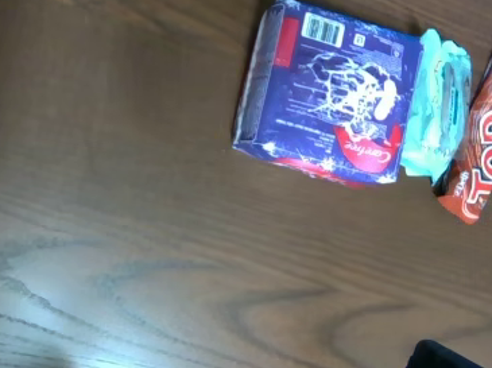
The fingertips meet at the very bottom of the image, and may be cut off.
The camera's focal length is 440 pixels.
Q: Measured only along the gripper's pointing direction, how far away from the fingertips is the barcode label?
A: Roughly 283mm
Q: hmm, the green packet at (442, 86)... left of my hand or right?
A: Right
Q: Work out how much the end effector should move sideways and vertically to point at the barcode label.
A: Right 95mm; up 50mm
